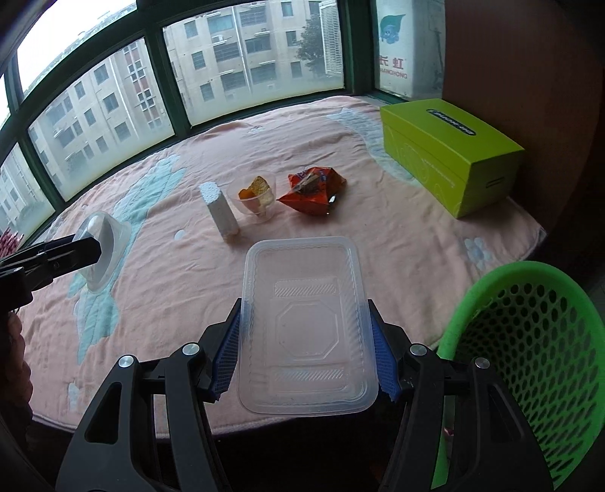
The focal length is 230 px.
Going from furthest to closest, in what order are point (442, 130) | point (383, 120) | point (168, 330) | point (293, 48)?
point (293, 48) → point (383, 120) → point (442, 130) → point (168, 330)

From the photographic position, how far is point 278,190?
34.0 centimetres

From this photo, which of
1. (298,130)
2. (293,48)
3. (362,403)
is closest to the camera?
(362,403)

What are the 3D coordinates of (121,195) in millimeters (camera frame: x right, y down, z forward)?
(-467, -125, 449)

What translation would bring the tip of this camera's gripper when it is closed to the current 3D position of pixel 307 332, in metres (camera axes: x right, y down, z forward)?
(0.000, 0.005, -0.024)

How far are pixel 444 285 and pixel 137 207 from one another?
0.532 meters

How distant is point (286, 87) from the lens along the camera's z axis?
0.655 metres

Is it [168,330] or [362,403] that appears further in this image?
[168,330]

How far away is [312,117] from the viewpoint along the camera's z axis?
54.7 cm

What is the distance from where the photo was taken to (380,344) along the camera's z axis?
0.085 meters

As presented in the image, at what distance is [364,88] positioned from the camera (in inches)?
26.84

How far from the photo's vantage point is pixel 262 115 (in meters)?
0.618

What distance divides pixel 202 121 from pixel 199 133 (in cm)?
5.9

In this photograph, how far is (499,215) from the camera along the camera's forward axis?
0.801 feet

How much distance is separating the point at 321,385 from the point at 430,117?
0.363m

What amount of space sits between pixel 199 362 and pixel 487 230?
1.076ft

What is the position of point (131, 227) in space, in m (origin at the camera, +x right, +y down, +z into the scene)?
(-0.321, -0.032, 0.345)

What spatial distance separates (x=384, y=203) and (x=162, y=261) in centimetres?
31.3

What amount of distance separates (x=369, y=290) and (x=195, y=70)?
74.6 centimetres

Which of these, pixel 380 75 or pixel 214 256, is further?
pixel 380 75

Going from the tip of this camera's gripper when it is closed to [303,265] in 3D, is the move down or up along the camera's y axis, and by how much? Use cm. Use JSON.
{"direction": "up", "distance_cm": 2.5}

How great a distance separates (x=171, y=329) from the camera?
8.24 inches

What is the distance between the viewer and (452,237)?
237mm

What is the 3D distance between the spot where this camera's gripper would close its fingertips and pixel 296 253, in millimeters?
32

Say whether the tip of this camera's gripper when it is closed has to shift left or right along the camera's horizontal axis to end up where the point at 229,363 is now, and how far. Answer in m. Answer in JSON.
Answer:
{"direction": "left", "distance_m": 0.031}

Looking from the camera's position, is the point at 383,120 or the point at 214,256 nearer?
the point at 214,256

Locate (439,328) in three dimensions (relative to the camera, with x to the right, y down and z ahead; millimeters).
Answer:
(121, 75, 174)
